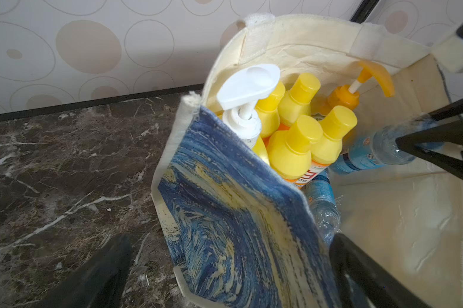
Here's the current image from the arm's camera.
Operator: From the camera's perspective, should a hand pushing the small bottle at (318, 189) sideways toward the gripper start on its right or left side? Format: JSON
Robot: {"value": "right"}
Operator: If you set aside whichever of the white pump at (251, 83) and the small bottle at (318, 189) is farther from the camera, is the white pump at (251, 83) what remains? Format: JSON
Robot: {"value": "yes"}
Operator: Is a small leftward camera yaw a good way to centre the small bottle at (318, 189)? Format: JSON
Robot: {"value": "no"}
